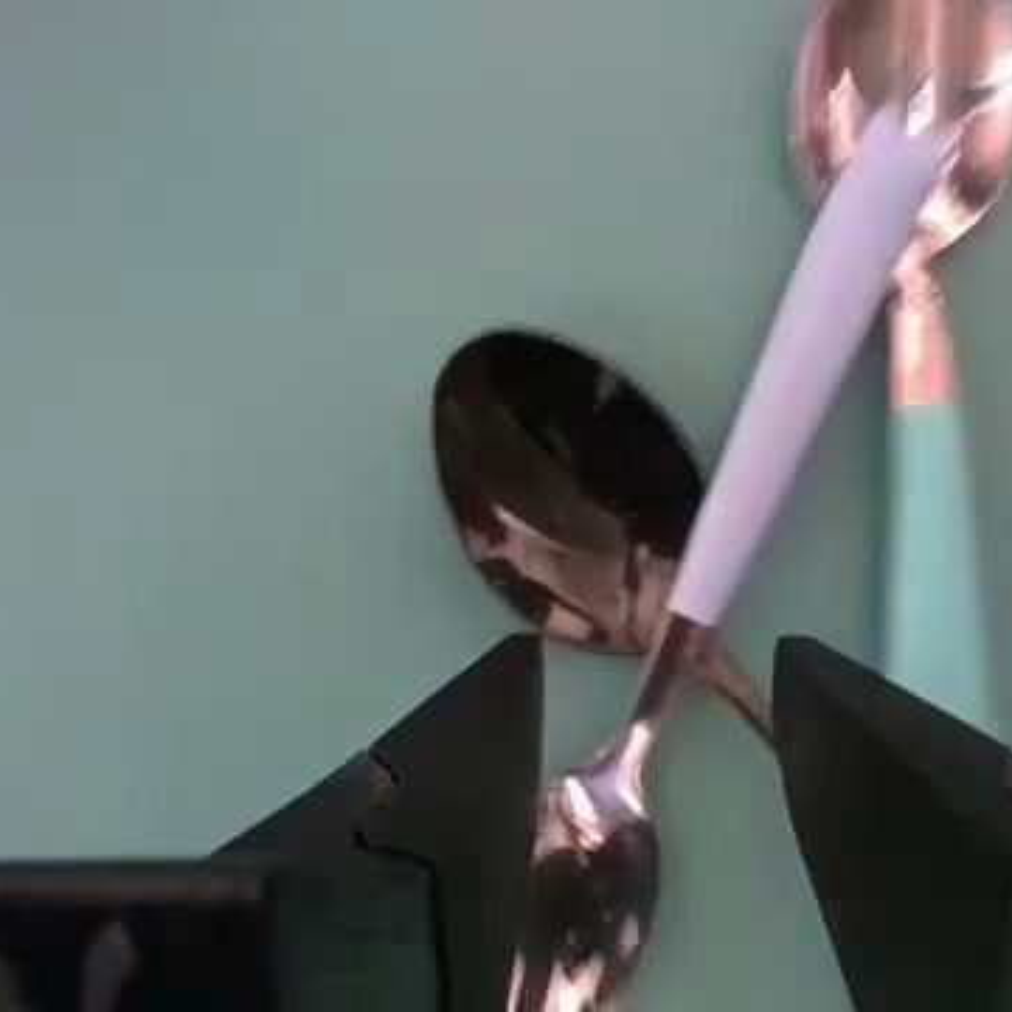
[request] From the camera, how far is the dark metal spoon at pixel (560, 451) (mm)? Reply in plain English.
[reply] The camera sees the dark metal spoon at pixel (560, 451) at a depth of 138 mm.
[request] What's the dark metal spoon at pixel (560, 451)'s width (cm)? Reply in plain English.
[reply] The width across the dark metal spoon at pixel (560, 451) works out to 4.0 cm.
